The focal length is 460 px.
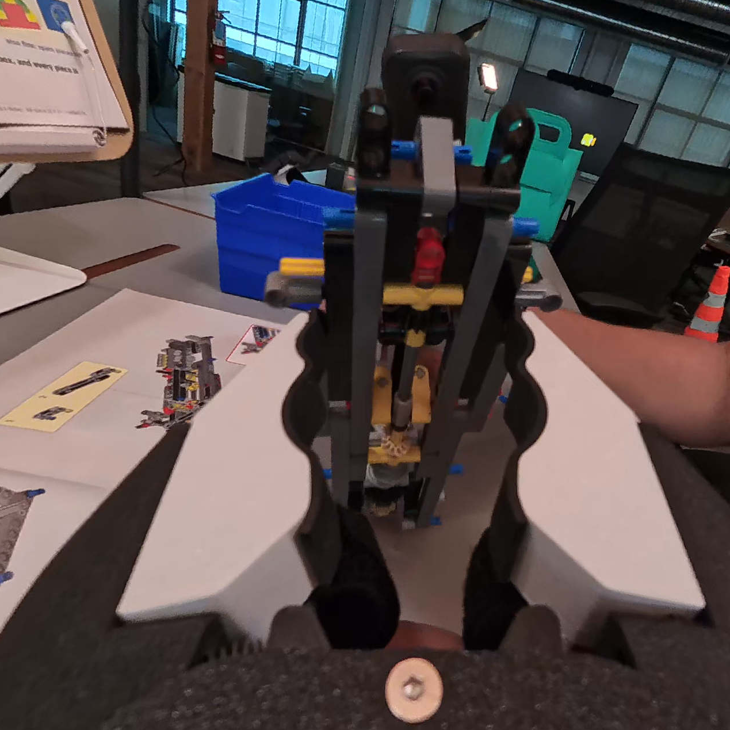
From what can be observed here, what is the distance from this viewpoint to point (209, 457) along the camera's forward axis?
0.09 meters

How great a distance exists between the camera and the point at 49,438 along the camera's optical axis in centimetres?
29.1

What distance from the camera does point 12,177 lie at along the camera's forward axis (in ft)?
1.39

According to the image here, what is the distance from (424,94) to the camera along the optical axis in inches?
9.44

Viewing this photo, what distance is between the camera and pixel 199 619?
6.3 cm

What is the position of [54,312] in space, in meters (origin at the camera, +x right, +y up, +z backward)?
(-0.253, 0.043, -0.426)

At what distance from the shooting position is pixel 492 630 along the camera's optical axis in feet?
0.72

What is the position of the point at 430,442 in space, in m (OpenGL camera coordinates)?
(0.026, -0.028, -0.166)

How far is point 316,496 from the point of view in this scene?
7.8 cm

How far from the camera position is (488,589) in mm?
240

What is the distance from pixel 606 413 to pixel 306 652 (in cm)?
7.0

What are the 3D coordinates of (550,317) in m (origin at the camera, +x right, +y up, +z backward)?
(0.165, 0.041, -0.383)

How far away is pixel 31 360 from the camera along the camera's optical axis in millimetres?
357

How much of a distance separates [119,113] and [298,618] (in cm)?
51.7
